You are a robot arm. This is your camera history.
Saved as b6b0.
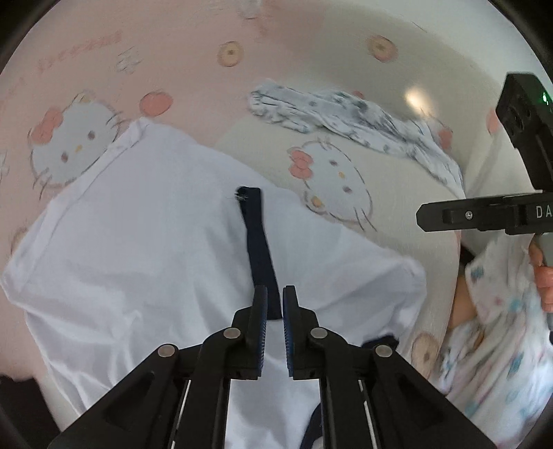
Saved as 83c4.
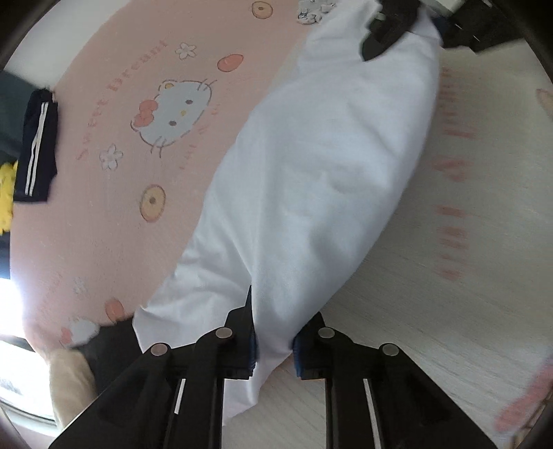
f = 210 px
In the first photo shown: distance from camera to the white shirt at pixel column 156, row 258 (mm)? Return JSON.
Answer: {"value_mm": 192}
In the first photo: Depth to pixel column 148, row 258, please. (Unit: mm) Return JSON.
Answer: {"value_mm": 192}
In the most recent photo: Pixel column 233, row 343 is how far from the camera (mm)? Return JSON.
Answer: {"value_mm": 74}
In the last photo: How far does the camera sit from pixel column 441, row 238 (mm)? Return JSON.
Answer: {"value_mm": 127}
